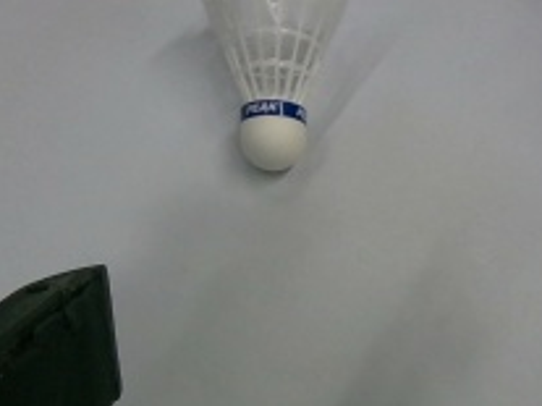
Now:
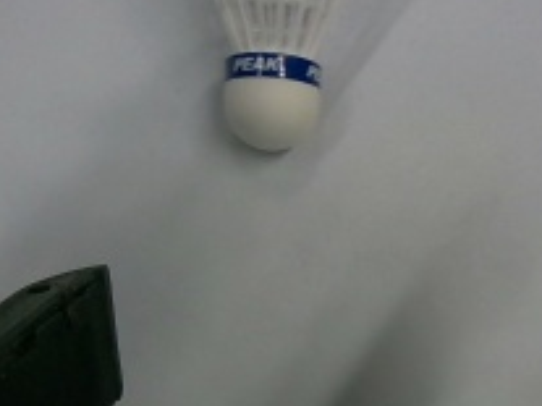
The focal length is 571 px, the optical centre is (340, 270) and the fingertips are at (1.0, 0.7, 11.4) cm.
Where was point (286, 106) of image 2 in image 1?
[283, 135]
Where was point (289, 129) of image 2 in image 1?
[286, 153]
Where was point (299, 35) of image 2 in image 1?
[291, 88]
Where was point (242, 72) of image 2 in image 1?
[251, 113]
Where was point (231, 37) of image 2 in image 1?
[244, 95]
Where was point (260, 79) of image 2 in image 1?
[264, 117]
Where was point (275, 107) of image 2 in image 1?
[275, 136]
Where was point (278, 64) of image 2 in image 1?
[277, 106]
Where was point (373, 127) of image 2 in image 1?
[346, 155]
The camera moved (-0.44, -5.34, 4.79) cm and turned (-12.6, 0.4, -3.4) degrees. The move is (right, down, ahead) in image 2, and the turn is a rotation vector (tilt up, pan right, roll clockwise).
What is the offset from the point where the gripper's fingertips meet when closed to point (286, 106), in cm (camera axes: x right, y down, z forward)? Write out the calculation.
Same point in image 1: (283, 135)
Lens distortion: small
With the camera's turn undone = (283, 135) rotated by (12.6, -0.4, 3.4) degrees = (287, -11)
Parallax in y = -11 − 106 = -117 px
Pixels from centre = -11 − 270 = -281 px
Depth = (focal length × move down − pixels from centre × move ahead) / parallax = (571 × (-5.34) − (-281) × 4.79) / (-117) = (-3049.14 − (-1345.99)) / (-117) = -1703.15 / (-117) = 14.6 cm
Right of the camera = (x − centre x) × depth / focal length = (286 − 340) × 14.6 / 571 = -1.4 cm
Down from the camera = (y − centre y) × depth / focal length = (106 − 270) × 14.6 / 571 = -4.2 cm
From the fingertips = (right, down, depth) − fingertips = (-1.4, -4.2, 14.6) − (1.0, 0.7, 11.4) = (-2.4, -4.9, 3.2) cm
Is that point where the fingertips would close? no
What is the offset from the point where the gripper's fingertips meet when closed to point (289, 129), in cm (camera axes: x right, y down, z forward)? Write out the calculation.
Same point in image 1: (286, 153)
Lens distortion: small
With the camera's turn undone = (286, 153) rotated by (12.6, -0.4, 3.4) degrees = (289, 10)
Parallax in y = 10 − 129 = -119 px
Pixels from centre = 10 − 270 = -260 px
Depth = (focal length × move down − pixels from centre × move ahead) / parallax = (571 × (-5.34) − (-260) × 4.79) / (-119) = (-3049.14 − (-1245.4)) / (-119) = -1803.74 / (-119) = 15.2 cm
Right of the camera = (x − centre x) × depth / focal length = (289 − 340) × 15.2 / 571 = -1.4 cm
Down from the camera = (y − centre y) × depth / focal length = (129 − 270) × 15.2 / 571 = -3.8 cm
From the fingertips = (right, down, depth) − fingertips = (-1.4, -3.8, 15.2) − (1.0, 0.7, 11.4) = (-2.4, -4.5, 3.8) cm
Is that point where the fingertips would close? no
